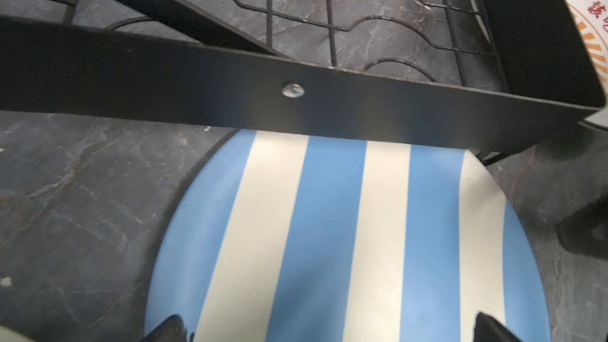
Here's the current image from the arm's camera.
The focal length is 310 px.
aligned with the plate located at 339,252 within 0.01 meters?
No
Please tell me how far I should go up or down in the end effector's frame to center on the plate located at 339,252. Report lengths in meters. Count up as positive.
-0.026
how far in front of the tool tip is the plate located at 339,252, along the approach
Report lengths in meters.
0.058
